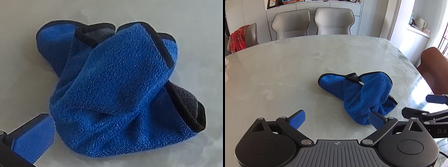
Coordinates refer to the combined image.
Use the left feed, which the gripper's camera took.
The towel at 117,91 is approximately 14.9 cm in width.
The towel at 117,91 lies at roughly 25.2 cm from the camera.
